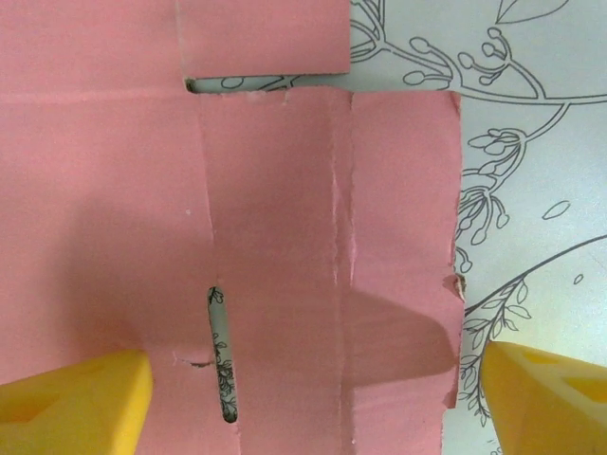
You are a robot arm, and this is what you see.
Is moving up or moving down in the wrist cam view what aims the gripper at the sheet at 524,61?
up

Is moving up or moving down in the wrist cam view what aims the gripper at the slit at 218,315?
up

Please say if the sheet at 524,61 is on the left or right of the tool.
right

In which direction and by how much should the end effector translate sideways to align with the slit at 218,315?
2.4 centimetres left

